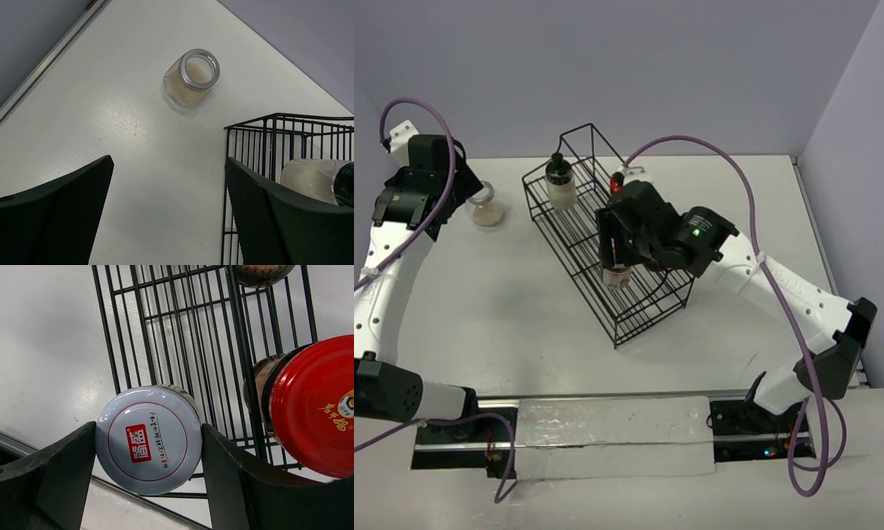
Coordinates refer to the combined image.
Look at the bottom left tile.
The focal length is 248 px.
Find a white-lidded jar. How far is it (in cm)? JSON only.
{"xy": [148, 437], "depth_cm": 13.9}
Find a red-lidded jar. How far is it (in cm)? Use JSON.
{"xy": [319, 405], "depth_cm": 11.1}
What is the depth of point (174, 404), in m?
0.136
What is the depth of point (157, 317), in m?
0.393
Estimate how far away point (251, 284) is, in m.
0.221
